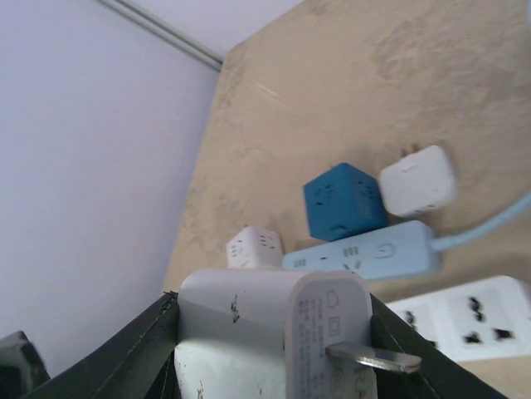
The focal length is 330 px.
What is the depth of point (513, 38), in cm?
28.3
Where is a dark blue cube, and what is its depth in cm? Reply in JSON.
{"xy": [345, 208], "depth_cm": 29.9}
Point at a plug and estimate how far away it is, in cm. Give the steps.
Location: (417, 184)
Endpoints: (381, 195), (453, 170)
Size in pixels = sqrt((453 - 381)**2 + (195 - 170)**2) = 76 px
True size ~ 6.7 cm
Depth = focal length * true size / size in pixels = 330 * 6.7 / 76 = 29.1 cm
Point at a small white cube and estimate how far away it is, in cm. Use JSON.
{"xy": [255, 248], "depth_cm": 39.9}
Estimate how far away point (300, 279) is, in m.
0.066
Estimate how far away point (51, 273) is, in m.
0.614
